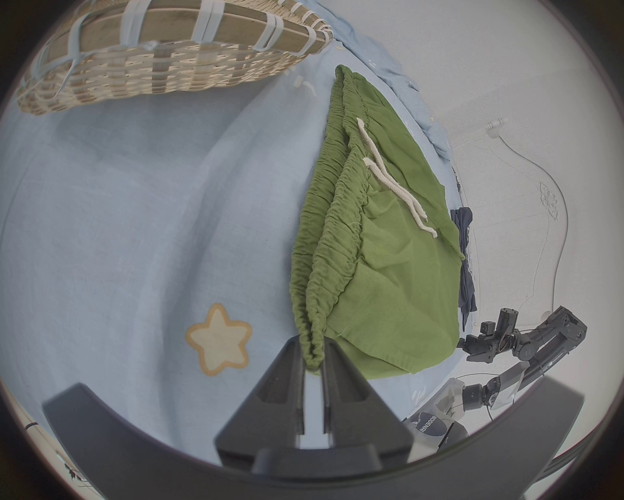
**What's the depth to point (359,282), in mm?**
about 100 mm

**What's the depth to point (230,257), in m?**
about 0.086 m

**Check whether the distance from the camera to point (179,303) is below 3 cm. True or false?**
false

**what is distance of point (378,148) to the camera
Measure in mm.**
about 168 mm

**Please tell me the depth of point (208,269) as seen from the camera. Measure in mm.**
about 78 mm

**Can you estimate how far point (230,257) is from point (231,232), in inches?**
about 0.6 in

